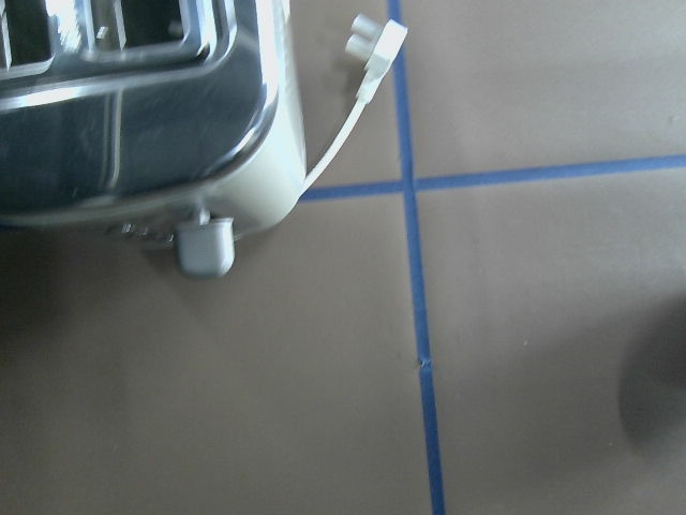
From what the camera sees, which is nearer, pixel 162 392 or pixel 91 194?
pixel 91 194

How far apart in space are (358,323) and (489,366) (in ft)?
0.339

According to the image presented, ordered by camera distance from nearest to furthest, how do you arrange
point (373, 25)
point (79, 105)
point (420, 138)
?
point (79, 105), point (373, 25), point (420, 138)

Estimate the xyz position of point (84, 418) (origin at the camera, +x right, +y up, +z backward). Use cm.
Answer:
(-19.4, -11.9, -37.3)

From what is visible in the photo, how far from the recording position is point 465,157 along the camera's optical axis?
14.91 inches

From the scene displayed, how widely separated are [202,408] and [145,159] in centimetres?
23.7

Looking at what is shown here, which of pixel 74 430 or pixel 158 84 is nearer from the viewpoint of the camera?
pixel 158 84

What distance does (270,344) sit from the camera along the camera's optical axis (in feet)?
1.230

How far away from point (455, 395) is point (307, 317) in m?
0.126

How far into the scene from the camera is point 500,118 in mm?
380

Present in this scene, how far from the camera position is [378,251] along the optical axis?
0.377 metres

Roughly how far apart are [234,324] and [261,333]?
0.021 metres

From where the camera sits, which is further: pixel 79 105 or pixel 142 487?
pixel 142 487

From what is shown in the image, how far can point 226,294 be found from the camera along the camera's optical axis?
37.6 cm

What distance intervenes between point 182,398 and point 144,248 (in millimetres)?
117

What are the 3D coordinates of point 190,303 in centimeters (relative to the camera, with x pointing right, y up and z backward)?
(-11.5, -3.2, -37.6)

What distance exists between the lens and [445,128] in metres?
0.379

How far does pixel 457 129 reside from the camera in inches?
14.93

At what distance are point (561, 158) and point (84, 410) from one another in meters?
0.407

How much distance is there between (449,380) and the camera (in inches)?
14.74

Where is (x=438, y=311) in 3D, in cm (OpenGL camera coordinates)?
(7.2, -3.9, -37.6)

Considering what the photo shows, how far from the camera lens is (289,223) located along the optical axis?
377mm

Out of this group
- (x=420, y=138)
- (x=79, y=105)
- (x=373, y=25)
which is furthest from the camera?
(x=420, y=138)
